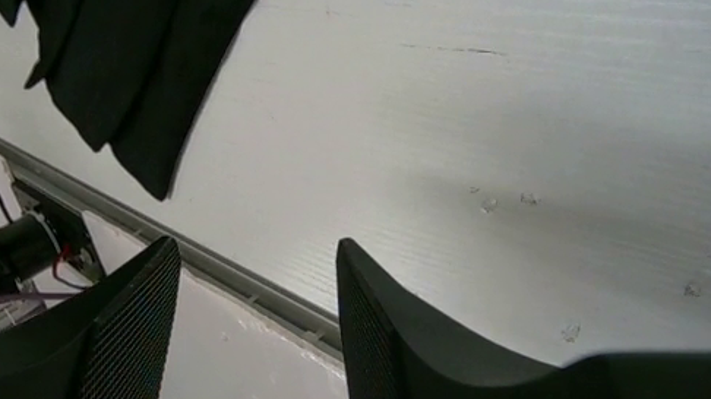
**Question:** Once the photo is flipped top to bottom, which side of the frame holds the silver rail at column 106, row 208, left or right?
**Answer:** left

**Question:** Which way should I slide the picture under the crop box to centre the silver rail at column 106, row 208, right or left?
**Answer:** right

